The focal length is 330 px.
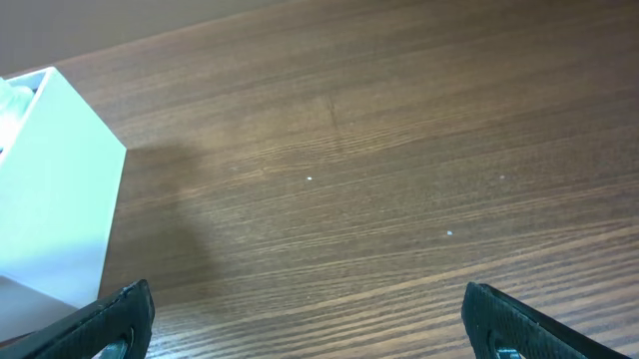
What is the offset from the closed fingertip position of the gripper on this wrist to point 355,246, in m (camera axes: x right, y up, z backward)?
(0.029, -0.015, -0.141)

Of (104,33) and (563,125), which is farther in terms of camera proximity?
(104,33)

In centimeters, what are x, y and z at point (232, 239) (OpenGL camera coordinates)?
(-6.7, -4.9, -25.7)

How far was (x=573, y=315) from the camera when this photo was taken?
185 millimetres

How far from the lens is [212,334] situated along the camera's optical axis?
213 millimetres

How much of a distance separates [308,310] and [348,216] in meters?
0.076

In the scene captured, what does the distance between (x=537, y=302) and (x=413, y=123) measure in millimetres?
175

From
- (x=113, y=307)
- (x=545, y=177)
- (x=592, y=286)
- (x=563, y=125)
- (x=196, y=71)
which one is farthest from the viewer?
(x=196, y=71)

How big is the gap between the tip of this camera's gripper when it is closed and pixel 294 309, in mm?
131

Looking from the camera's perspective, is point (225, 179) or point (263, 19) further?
point (263, 19)

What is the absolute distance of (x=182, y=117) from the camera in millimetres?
375

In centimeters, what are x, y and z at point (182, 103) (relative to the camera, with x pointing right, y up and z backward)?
(-16.4, 9.2, -39.5)

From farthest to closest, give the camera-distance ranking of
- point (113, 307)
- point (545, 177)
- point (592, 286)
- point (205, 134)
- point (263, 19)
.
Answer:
1. point (263, 19)
2. point (205, 134)
3. point (545, 177)
4. point (592, 286)
5. point (113, 307)

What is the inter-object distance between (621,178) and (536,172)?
54mm

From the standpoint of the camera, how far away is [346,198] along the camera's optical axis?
26.4 centimetres

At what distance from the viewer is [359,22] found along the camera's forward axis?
45.1cm

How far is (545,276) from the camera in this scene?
201mm

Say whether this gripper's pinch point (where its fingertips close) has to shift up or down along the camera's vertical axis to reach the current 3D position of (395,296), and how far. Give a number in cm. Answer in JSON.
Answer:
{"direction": "down", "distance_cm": 4.2}

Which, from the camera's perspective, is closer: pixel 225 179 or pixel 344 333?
pixel 344 333

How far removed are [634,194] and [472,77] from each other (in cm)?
17.1

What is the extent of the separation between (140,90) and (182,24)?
0.589ft

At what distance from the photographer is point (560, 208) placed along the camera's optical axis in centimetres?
22.8

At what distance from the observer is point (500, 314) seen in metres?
0.078

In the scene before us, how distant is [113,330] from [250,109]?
311 mm

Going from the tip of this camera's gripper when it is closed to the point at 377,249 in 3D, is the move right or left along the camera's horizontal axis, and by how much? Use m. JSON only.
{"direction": "right", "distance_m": 0.044}

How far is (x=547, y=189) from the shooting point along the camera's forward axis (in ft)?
0.782

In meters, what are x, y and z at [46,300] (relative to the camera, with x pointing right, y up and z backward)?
(-0.173, -0.079, -0.206)
